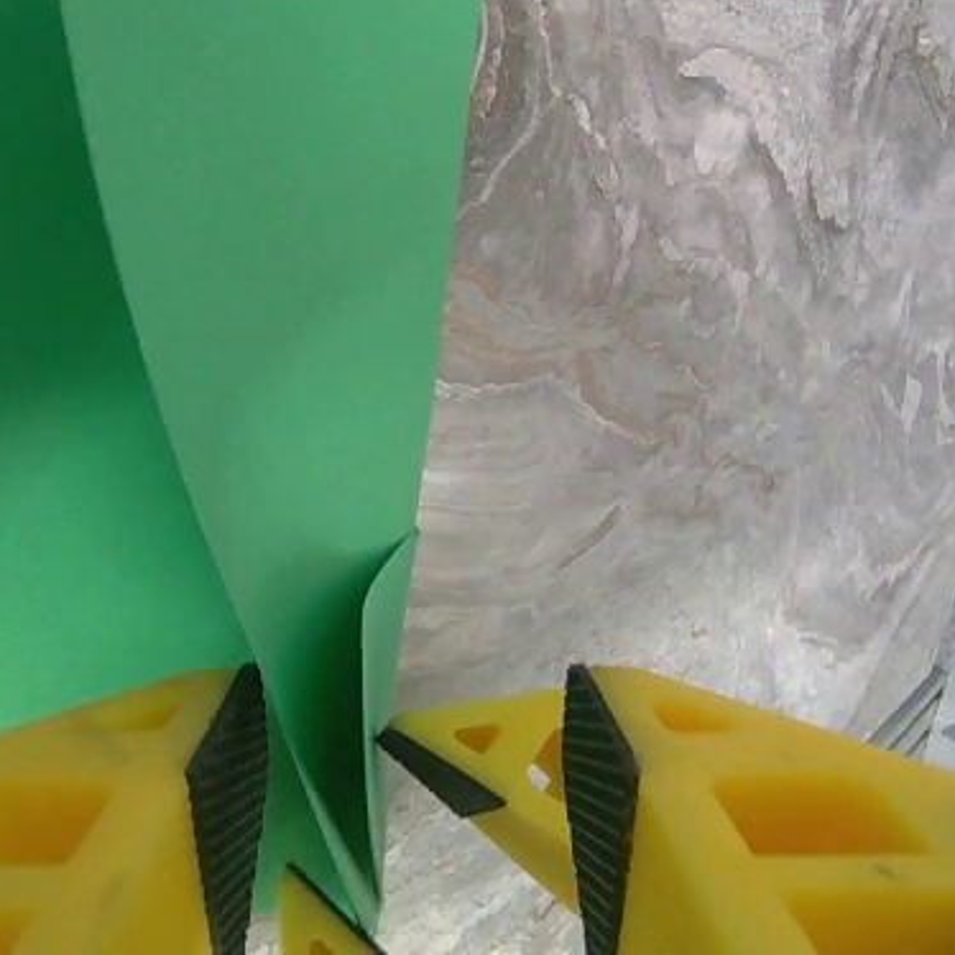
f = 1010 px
Query: how far is the thin bright green paper sheet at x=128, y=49 in front of gripper along the direction its pointing
No need to be exact.
Result: about 4 centimetres
Query: Check the wrist cam and decide if the hand goes up or down to aim at the thin bright green paper sheet.
Result: up
Query: left or right of the gripper, the thin bright green paper sheet?
Result: left
